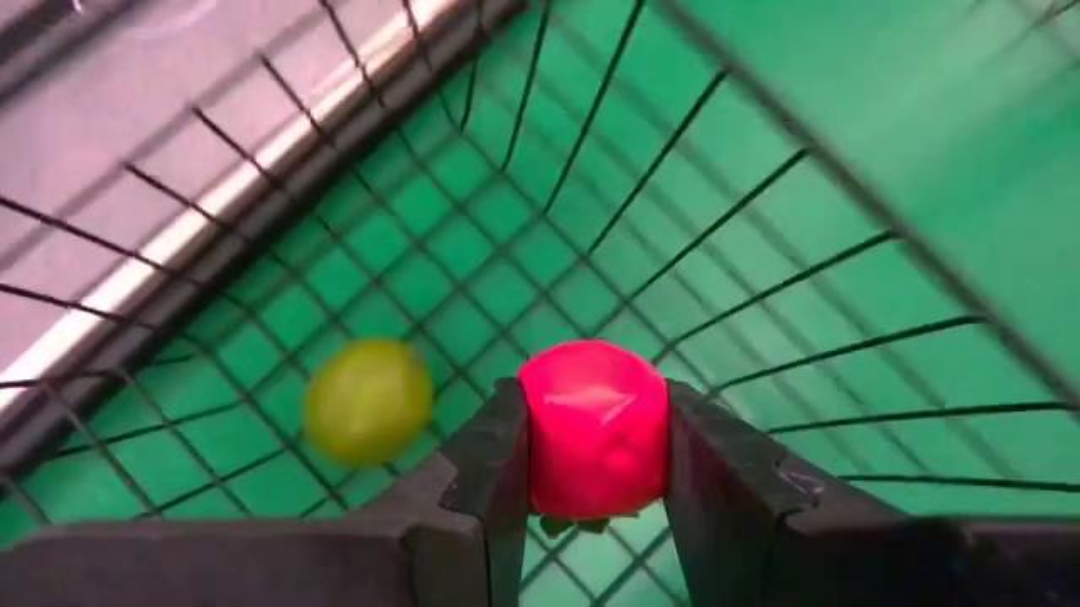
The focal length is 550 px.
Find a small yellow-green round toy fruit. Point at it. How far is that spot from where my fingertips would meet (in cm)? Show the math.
Where the fingertips would meet: pixel (595, 404), depth ≈ 11.0 cm
Small yellow-green round toy fruit: pixel (367, 400), depth ≈ 20.0 cm
Ahead = object depth − fingertip depth = 20.0 − 11.0 = 9.0 cm
Right of the fingertips ≈ -7.5 cm
Down from the fingertips ≈ 1.5 cm
Straight-line distance = √(ahead² + right² + down²) = √(9.0² + (-7.5)² + 1.5²) = 11.8 cm
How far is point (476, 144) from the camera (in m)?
0.253
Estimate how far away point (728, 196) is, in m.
0.255
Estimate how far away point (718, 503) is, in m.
0.071
